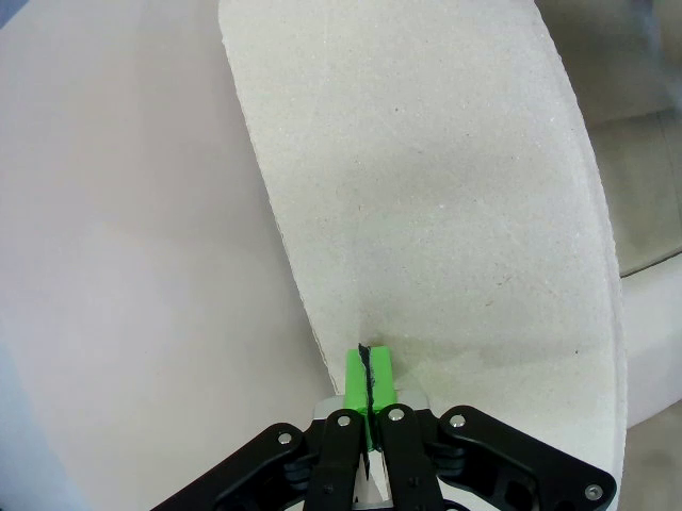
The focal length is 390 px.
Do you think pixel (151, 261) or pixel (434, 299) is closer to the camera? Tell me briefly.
That's pixel (434, 299).
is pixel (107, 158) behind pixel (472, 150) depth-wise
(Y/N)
Y
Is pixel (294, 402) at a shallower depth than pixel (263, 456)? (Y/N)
N
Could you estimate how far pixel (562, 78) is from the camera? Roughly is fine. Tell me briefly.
Around 102 millimeters.
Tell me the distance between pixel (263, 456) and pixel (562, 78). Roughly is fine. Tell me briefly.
My estimate is 145 millimeters.
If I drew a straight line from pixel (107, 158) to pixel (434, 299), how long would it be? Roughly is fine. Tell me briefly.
Roughly 241 millimeters in a straight line.
